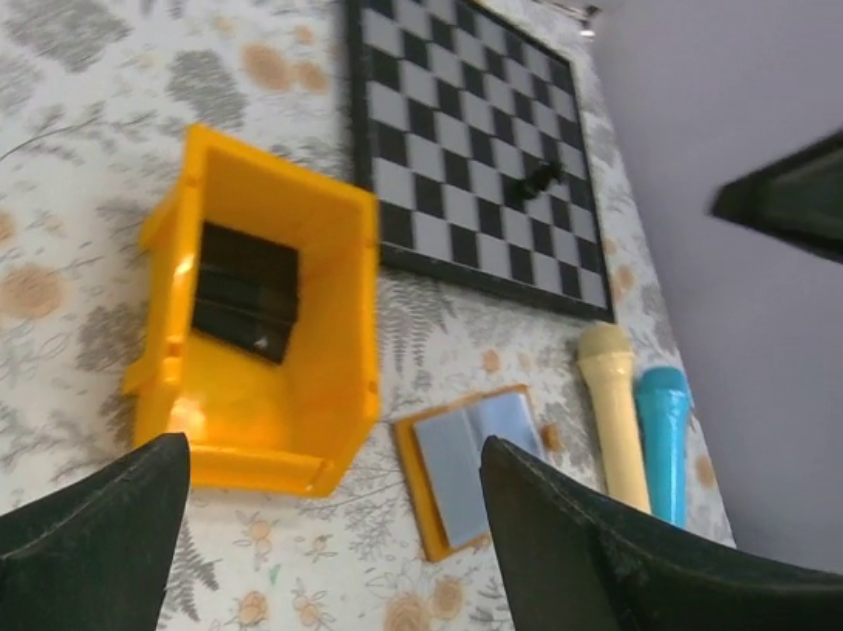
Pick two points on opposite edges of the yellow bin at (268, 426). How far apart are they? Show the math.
Real size ≈ 18.2 cm
Edge pixels: (240, 488), (278, 158)
Apparent size = √((278 − 240)² + (488 − 158)²) = 332 px
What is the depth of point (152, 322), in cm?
32.4
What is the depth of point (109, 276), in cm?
34.4
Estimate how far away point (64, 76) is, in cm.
35.6
